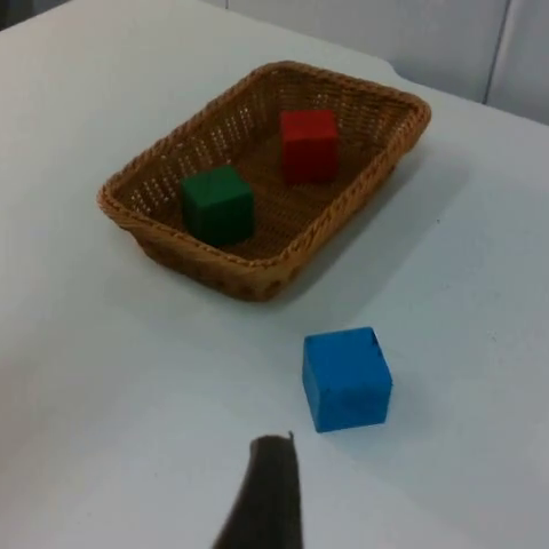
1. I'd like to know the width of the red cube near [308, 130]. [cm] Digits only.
5.0
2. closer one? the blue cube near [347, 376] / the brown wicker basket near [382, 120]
blue cube
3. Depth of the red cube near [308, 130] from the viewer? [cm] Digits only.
64.2
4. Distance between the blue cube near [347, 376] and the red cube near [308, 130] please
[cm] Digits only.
27.7
